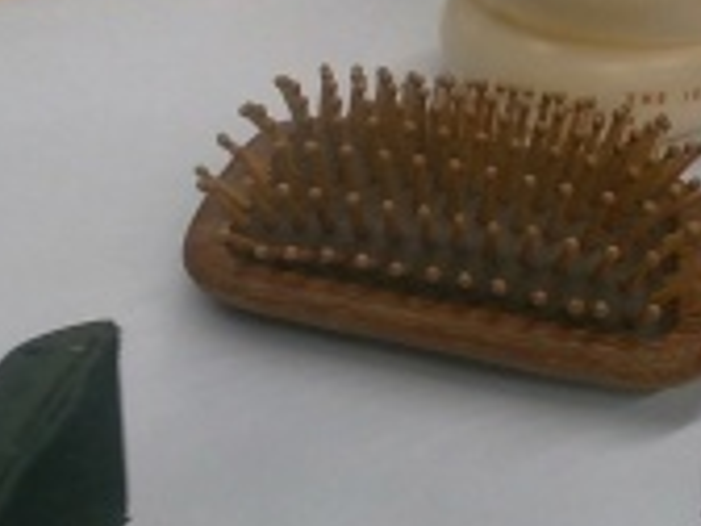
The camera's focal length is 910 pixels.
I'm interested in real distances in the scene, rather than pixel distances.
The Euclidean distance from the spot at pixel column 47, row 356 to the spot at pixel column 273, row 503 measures ten centimetres.
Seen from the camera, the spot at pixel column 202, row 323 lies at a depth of twenty-two centimetres.
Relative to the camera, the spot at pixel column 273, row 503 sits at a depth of eighteen centimetres.
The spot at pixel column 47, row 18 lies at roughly thirty-five centimetres from the camera.
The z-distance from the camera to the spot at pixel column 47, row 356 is nine centimetres.
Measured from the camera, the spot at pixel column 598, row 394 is twenty-one centimetres away.
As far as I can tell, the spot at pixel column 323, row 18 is thirty-six centimetres from the camera.
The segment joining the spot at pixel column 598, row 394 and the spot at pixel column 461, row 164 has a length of six centimetres.
